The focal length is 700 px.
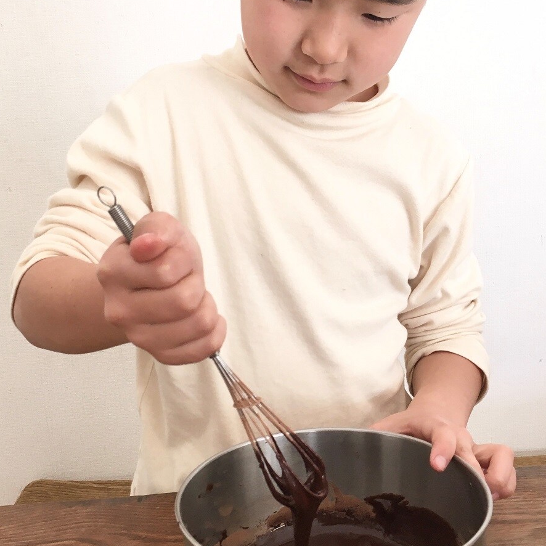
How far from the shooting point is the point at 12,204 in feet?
3.94

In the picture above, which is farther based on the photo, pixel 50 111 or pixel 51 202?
pixel 50 111

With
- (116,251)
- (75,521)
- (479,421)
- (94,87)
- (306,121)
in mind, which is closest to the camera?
(116,251)

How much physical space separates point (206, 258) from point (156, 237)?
389mm

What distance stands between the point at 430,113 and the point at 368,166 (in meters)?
0.49

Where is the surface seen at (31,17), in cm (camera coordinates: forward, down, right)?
(113, -41, -39)

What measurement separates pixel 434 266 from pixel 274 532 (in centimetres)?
43

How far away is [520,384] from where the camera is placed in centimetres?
144

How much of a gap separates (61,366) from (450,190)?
796mm

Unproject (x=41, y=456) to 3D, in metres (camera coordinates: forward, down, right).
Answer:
(1.35, 0.36, -0.45)

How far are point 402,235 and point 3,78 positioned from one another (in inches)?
28.4

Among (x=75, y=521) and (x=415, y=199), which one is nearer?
(x=75, y=521)

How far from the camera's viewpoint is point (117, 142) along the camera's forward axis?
744 mm

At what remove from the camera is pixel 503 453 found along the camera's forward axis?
621mm

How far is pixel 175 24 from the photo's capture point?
116 cm

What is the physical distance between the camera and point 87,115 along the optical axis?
117 cm

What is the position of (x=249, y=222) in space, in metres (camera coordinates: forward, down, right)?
(0.80, -0.06, -0.03)

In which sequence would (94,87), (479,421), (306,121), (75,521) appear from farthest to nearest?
(479,421) → (94,87) → (306,121) → (75,521)

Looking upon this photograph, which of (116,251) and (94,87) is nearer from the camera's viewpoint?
(116,251)

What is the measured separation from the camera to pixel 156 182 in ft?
2.53

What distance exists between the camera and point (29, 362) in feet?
4.21

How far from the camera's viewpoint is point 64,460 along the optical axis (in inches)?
53.4

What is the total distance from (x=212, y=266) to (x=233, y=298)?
1.8 inches
